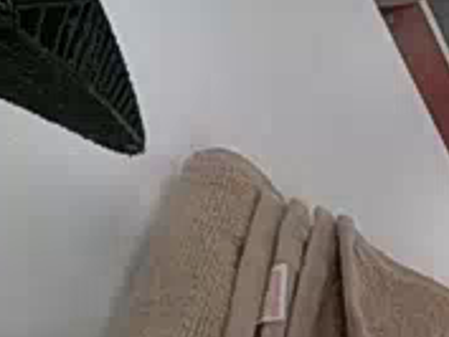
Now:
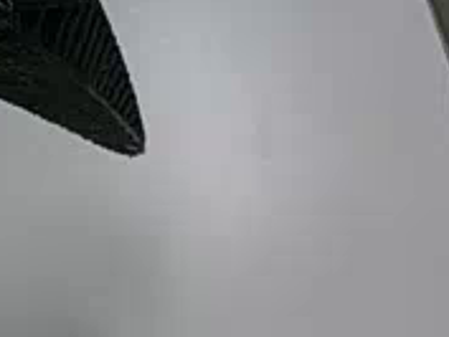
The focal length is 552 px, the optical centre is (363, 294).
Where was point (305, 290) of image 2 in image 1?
[171, 28]
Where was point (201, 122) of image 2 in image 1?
out of view
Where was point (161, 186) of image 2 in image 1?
out of view
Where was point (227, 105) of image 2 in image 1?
out of view
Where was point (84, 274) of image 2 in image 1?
out of view
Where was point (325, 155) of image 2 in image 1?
out of view
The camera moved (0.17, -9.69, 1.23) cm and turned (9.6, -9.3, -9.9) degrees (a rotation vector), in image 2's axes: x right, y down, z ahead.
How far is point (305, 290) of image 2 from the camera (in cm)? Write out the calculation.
In image 1: (171, 28)
Lens distortion: small
Without the rotation = (171, 28) rotated by (-9.6, 9.3, 9.9) degrees = (311, 123)
Shift in y = 123 − 290 = -167 px
Pixels from centre = 123 − 294 = -171 px
Depth = (focal length × move down − pixels from centre × move ahead) / shift = (552 × (-9.69) − (-171) × 1.23) / (-167) = (-5348.88 − (-210.33)) / (-167) = -5138.55 / (-167) = 30.8 cm
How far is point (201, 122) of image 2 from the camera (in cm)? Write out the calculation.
In image 1: out of view, so can't triangulate
Estimated depth ≈ 27.9 cm
